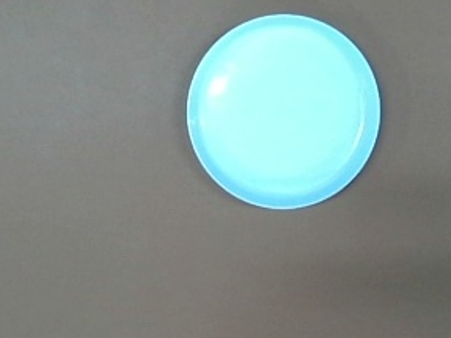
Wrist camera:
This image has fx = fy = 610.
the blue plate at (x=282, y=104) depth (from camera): 60 cm.
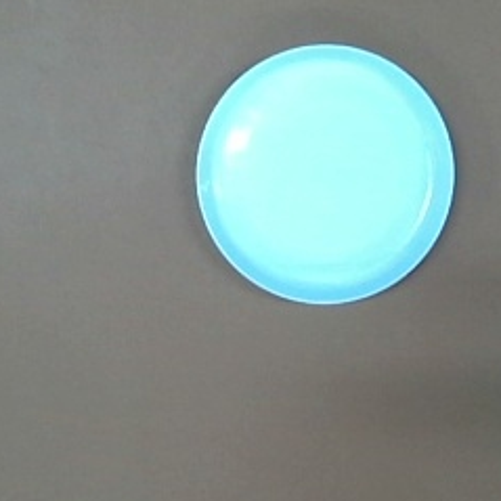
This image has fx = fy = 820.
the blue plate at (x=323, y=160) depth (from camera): 60 cm.
